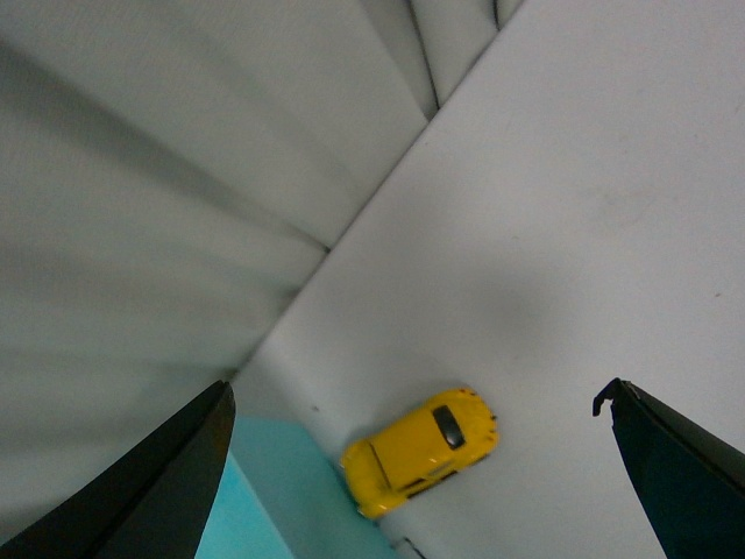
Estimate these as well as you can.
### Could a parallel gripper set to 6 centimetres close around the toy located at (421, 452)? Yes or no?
yes

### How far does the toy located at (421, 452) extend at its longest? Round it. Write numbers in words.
ten centimetres

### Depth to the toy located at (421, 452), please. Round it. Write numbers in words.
twenty-seven centimetres

